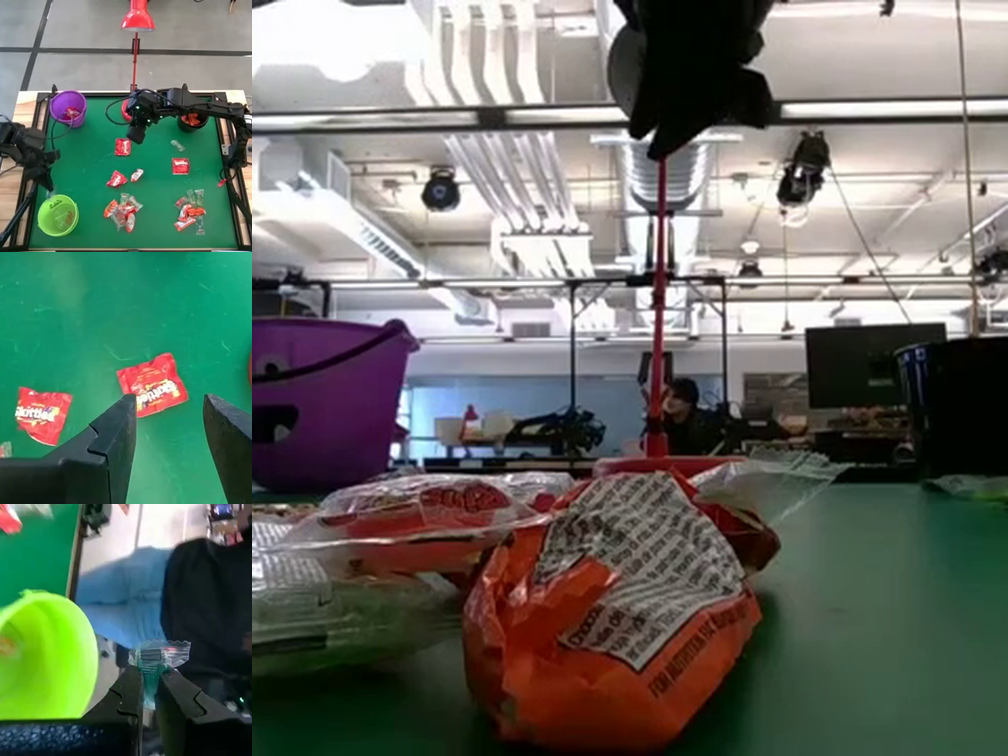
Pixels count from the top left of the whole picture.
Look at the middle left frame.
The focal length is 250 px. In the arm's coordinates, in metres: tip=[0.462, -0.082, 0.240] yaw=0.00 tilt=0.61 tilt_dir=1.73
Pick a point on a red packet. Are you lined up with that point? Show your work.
Red packet: at (153, 385)
Spot straight below the gripper: (179, 421)
Error right in the picture ≈ -0.034 m
Error up in the picture ≈ 0.049 m
Picture right, in the arm's axes = (cos(yaw), sin(yaw)) = (cos(0.00), sin(0.00)) = (1.000, 0.000)
Picture up, in the arm's axes = (-sin(yaw), cos(yaw)) = (0.000, 1.000)
Move = error right × picture right + error up × picture up = -0.034 × (1.000, 0.000) + 0.049 × (0.000, 1.000) = (-0.034, 0.049) m
New position = tip + move = (0.462, -0.082) + (-0.034, 0.049) = (0.428, -0.033) m
Length of the move = √((-0.034)² + 0.049²) = 0.060 m
Lined up (within 0.02 m)? 0.060 ≥ 0.02, so no
